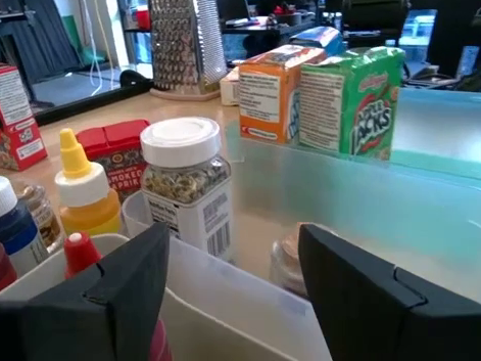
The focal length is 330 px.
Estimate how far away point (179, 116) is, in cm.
53.8
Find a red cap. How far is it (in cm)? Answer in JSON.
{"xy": [81, 252], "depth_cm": 9.3}
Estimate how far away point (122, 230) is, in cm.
19.5
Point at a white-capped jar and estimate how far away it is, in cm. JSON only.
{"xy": [183, 177], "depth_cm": 17.9}
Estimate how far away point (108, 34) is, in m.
4.305
